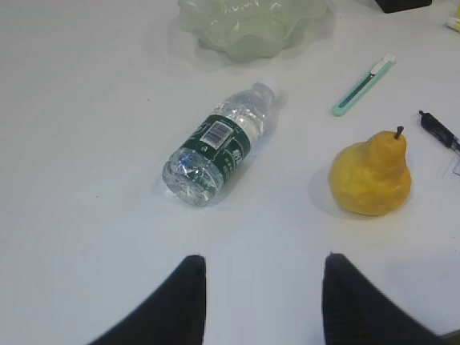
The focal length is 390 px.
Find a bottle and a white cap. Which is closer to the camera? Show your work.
Bottle: at (196, 171), depth ≈ 38.1 cm
White cap: at (268, 80), depth ≈ 46.6 cm
Comparison: 38.1 < 46.6
Answer: bottle
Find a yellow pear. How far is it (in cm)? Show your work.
Location: (369, 174)
Endpoints: (330, 188), (406, 166)
Apparent span = sqrt((406 - 330)^2 + (188 - 166)^2) = 79 px
Real span ≈ 7.0 cm
Distance from the camera = focal length * real span / apparent span = 390 * 7.0 / 79 = 34.6 cm
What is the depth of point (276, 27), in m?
0.61
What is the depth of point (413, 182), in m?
0.41
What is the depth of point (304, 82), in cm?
52.3
